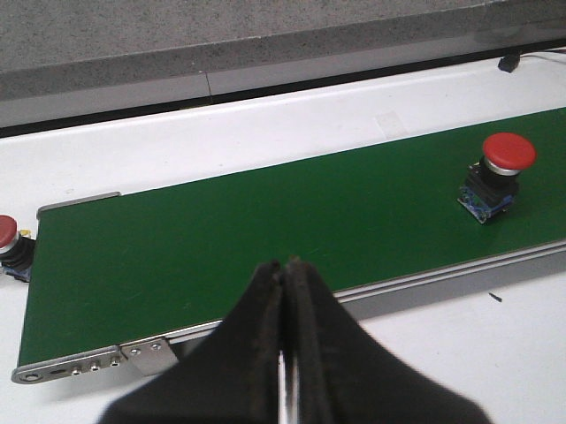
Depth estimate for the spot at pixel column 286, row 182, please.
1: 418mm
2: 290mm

1

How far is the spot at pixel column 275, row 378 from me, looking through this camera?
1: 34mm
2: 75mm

2

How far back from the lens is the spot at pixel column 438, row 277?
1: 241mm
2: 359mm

2

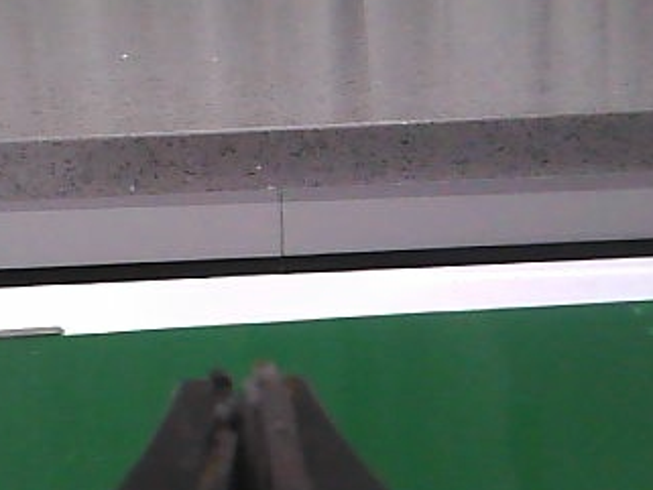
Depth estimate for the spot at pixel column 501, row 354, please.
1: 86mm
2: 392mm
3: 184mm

2

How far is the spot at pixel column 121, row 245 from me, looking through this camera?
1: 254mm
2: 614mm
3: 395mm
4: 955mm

2

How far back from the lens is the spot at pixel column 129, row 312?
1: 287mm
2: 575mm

2

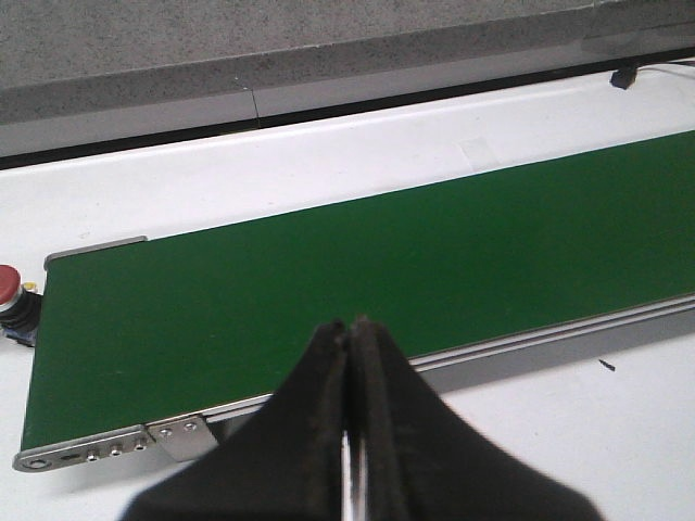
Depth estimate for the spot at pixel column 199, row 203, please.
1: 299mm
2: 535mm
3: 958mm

2

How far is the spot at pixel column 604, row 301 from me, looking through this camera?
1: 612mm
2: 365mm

2

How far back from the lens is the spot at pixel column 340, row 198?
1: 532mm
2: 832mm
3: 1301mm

1

